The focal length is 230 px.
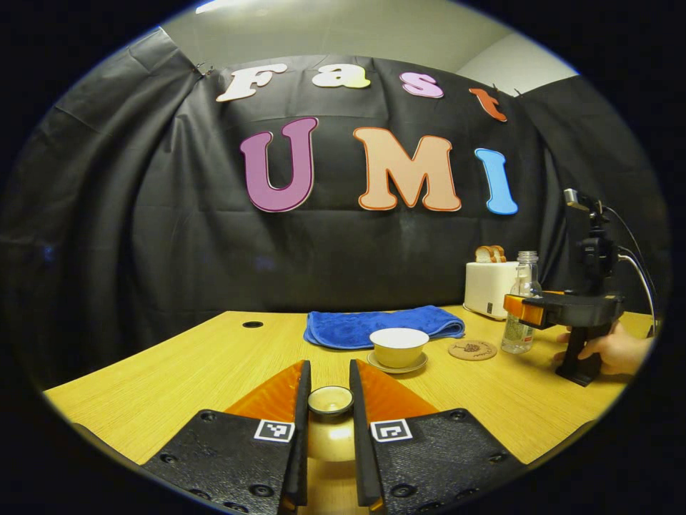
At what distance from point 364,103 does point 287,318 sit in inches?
34.27

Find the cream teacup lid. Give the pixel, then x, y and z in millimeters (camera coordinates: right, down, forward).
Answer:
(331, 400), at (-5, 81, 93)

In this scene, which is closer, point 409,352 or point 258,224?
point 409,352

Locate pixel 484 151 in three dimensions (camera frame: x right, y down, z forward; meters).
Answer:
(0.557, -0.469, 0.678)

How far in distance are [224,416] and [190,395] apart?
226 mm

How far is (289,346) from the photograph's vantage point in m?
0.405

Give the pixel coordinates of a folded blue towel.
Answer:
(382,325)

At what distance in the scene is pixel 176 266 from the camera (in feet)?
1.886

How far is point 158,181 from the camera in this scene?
53.0 centimetres

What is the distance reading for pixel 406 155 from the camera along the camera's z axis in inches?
25.65

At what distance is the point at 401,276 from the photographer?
671 mm

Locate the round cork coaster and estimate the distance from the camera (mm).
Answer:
(473, 350), 327 mm

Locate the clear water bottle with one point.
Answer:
(519, 337)

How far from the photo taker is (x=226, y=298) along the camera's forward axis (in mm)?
648

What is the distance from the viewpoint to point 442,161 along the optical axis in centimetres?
66.3

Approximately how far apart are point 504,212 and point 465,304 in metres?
0.412

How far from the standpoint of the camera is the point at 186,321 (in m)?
0.579

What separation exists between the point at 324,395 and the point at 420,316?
451 mm

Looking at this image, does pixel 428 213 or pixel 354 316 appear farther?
pixel 428 213

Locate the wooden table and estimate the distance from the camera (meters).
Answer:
(181, 376), 0.221 meters

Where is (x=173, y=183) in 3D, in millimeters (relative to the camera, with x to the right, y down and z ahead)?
(-553, -284, 563)

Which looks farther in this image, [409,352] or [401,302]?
[401,302]
